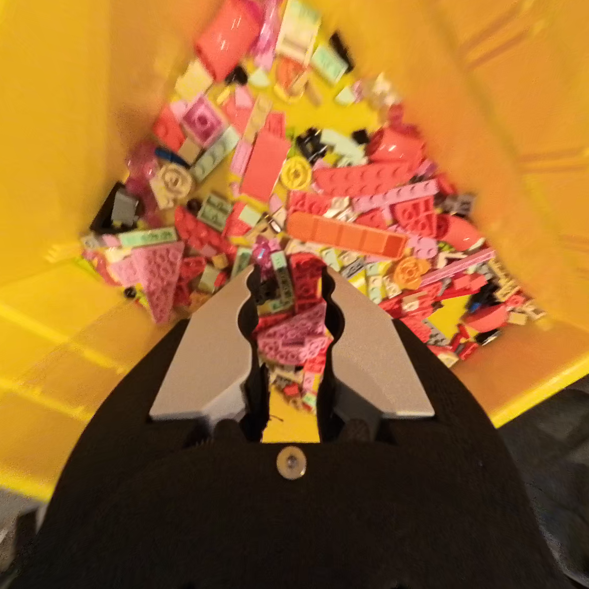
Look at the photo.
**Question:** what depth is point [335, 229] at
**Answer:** Approx. 0.143 m

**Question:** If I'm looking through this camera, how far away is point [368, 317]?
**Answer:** Approx. 0.095 m

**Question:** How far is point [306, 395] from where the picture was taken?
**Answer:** Approx. 0.200 m

